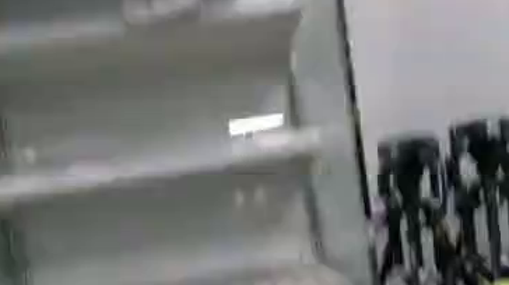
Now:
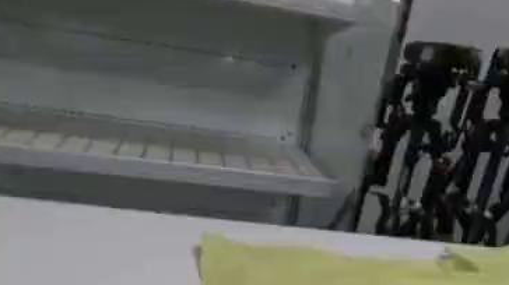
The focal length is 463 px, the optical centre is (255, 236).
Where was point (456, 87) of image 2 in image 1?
[426, 168]
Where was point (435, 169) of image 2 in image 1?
[436, 237]
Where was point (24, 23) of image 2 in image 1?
[69, 231]
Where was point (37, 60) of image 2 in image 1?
[84, 256]
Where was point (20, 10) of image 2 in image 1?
[64, 223]
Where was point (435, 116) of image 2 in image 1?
[422, 195]
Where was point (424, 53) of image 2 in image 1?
[391, 150]
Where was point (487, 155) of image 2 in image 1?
[482, 211]
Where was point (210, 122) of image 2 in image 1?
[235, 260]
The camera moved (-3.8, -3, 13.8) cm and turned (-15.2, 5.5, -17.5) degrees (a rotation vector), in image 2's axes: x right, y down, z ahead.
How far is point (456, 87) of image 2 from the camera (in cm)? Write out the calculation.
Same point in image 1: (426, 168)
Lens distortion: small
With the camera's turn undone = (426, 168) rotated by (15.2, -5.5, 17.5) degrees = (418, 92)
Disparity in x = 418 - 456 = -38 px
Pixels from centre = 418 - 255 = 163 px
Depth = (focal length * move right - pixels from centre * move ahead) / disparity = (463 * (-3.8) - 163 * 13.8) / (-38) = (-1759.4 - 2249.4) / (-38) = -4008.8 / (-38) = 105.5 cm
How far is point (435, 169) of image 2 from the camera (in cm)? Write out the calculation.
Same point in image 1: (436, 237)
Lens distortion: small
With the camera's turn undone = (436, 237) rotated by (15.2, -5.5, 17.5) degrees = (400, 163)
Disparity in x = 400 - 435 = -35 px
Pixels from centre = 400 - 255 = 145 px
Depth = (focal length * move right - pixels from centre * move ahead) / disparity = (463 * (-3.8) - 145 * 13.8) / (-35) = (-1759.4 - 2001) / (-35) = -3760.4 / (-35) = 107.4 cm
